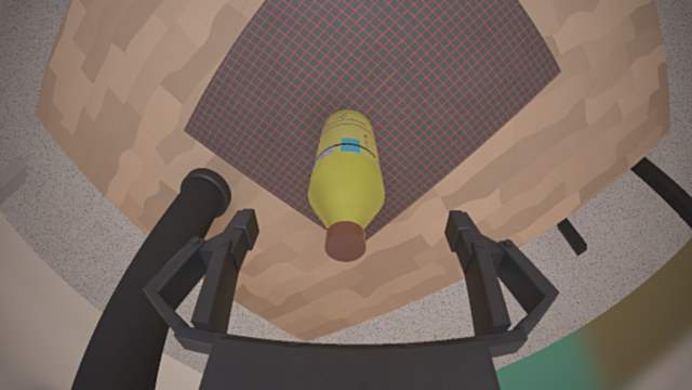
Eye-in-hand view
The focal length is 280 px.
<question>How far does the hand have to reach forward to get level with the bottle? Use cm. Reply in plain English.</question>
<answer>Around 8 cm forward.</answer>
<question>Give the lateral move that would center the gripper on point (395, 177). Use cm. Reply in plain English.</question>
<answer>About 7 cm to the right, I think.</answer>
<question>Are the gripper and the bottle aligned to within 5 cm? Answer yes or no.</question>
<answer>yes</answer>
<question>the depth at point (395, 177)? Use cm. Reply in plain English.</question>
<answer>41 cm or so.</answer>
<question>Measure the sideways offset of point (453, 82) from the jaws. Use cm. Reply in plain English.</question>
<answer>Maybe 13 cm to the right.</answer>
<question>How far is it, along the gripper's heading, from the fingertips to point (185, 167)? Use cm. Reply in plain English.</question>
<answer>25 cm ahead.</answer>
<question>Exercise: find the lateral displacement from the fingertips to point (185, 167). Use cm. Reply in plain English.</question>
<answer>27 cm to the left, approximately.</answer>
